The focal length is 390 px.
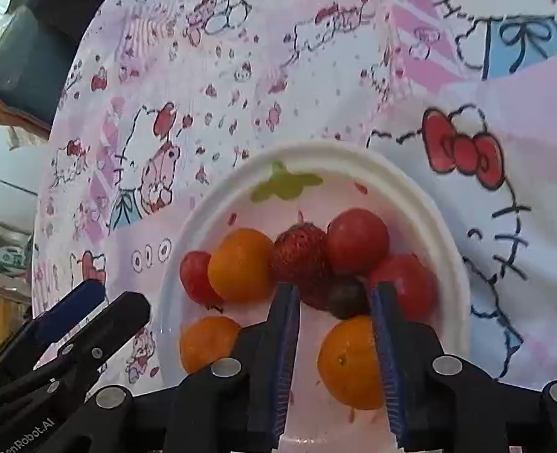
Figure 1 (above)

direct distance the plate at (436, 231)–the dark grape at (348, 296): 2.2 inches.
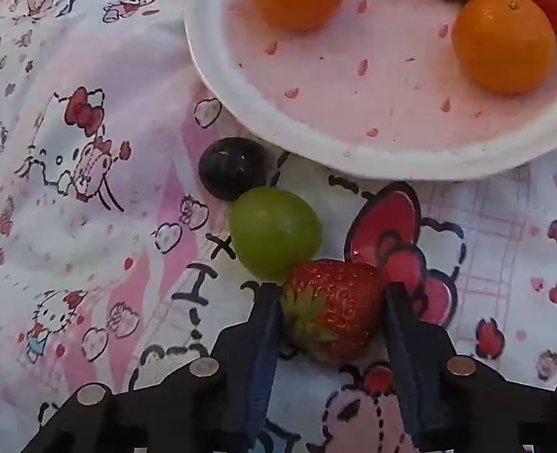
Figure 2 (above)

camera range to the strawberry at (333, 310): 4.2 inches.
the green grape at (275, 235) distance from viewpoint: 4.9 inches.
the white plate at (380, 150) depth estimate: 5.1 inches.
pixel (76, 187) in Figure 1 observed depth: 15.1 inches.
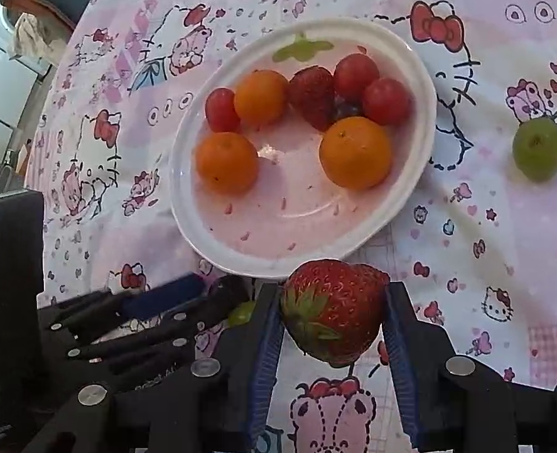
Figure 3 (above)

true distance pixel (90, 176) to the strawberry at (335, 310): 13.7 inches.
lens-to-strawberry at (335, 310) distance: 4.0 inches.
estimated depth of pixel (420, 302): 7.6 inches.
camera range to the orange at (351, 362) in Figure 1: 6.0 inches.
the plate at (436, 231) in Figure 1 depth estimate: 6.1 inches.
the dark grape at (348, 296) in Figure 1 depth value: 7.3 inches.
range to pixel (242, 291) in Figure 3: 9.6 inches.
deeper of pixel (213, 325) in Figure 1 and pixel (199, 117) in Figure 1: Pixel (199, 117) in Figure 1.
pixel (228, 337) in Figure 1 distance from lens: 8.3 inches.
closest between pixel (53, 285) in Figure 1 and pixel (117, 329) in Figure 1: Pixel (117, 329) in Figure 1.
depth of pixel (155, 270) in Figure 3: 11.3 inches.
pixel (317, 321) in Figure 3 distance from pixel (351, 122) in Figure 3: 5.7 inches.
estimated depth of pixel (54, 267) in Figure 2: 6.3 inches.
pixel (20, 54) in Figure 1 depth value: 17.4 inches.
